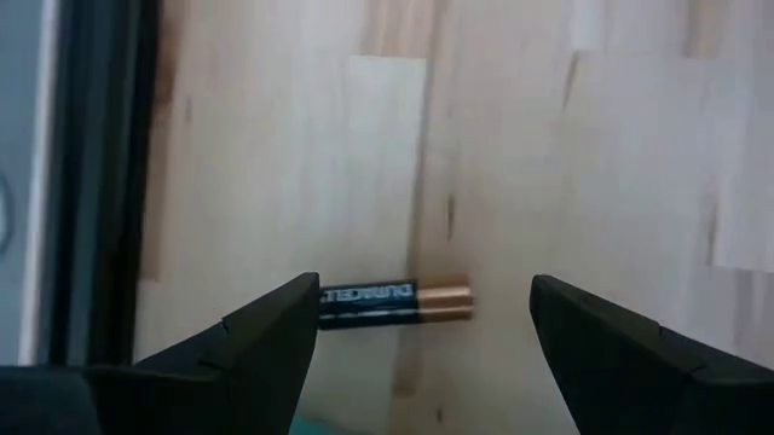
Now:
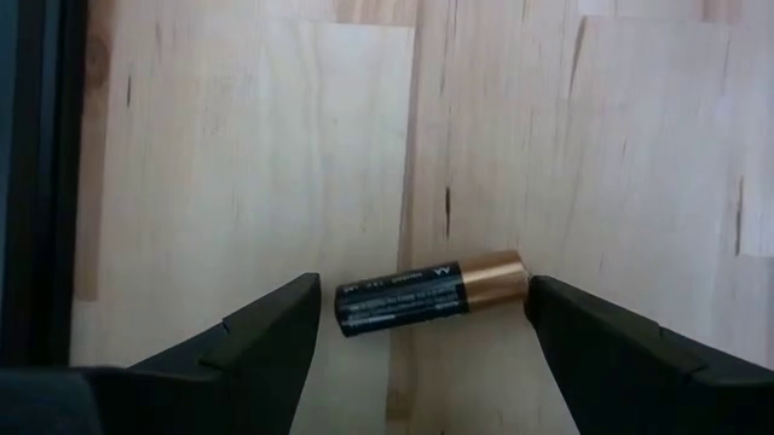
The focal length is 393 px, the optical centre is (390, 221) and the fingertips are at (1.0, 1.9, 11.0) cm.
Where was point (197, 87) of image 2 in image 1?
[244, 107]
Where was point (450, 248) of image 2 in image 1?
[452, 247]
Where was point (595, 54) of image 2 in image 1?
[585, 84]
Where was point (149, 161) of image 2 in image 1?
[204, 166]
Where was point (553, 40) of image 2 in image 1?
[548, 71]
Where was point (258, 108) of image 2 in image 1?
[293, 125]
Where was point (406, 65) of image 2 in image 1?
[419, 91]
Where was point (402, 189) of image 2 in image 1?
[412, 197]
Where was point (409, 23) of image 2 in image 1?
[423, 55]
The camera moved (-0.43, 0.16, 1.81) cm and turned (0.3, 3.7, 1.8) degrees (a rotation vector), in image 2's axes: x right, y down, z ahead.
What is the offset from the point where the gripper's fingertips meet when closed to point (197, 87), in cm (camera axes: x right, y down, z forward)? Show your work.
Match in image 1: (244, 107)
Lens distortion: small
Corrected for the turn = (244, 107) rotated by (-0.3, -3.7, -1.8) degrees = (211, 111)
Shift in y = 111 - 87 = 24 px
Pixels from centre = 111 - 221 = -110 px
Depth = (focal length × move down - pixels from centre × move ahead) / shift = (393 × 0.16 - (-110) × 1.81) / 24 = (62.88 - (-199.1)) / 24 = 261.98 / 24 = 10.9 cm
Right of the camera = (x - centre x) × depth / focal length = (197 - 390) × 10.9 / 393 = -5.4 cm
Down from the camera = (y - centre y) × depth / focal length = (87 - 221) × 10.9 / 393 = -3.7 cm
Offset = (right, down, depth) - fingertips = (-5.4, -3.7, 10.9) - (1.0, 1.9, 11.0) = (-6.4, -5.6, -0.1) cm
Between the fingers? no
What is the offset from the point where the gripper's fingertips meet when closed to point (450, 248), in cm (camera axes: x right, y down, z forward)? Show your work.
Match in image 1: (452, 247)
Lens distortion: small
Corrected for the turn = (452, 247) rotated by (-0.3, -3.7, -1.8) degrees = (427, 247)
Shift in x = 427 - 450 = -23 px
Pixels from centre = 427 - 390 = 37 px
Depth = (focal length × move right - pixels from centre × move ahead) / shift = (393 × (-0.43) - 37 × 1.81) / (-23) = (-168.99 - 66.97) / (-23) = -235.96 / (-23) = 10.3 cm
Right of the camera = (x - centre x) × depth / focal length = (450 - 390) × 10.3 / 393 = 1.6 cm
Down from the camera = (y - centre y) × depth / focal length = (248 - 221) × 10.3 / 393 = 0.7 cm
Offset = (right, down, depth) - fingertips = (1.6, 0.7, 10.3) - (1.0, 1.9, 11.0) = (0.6, -1.2, -0.7) cm
Between the fingers? maybe
